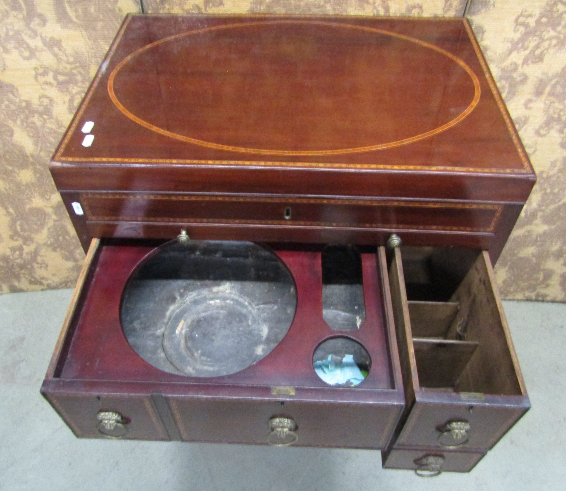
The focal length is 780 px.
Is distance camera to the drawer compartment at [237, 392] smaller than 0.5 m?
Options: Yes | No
No
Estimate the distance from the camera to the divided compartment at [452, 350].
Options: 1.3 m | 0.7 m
1.3 m
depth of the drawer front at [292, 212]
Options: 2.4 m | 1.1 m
1.1 m
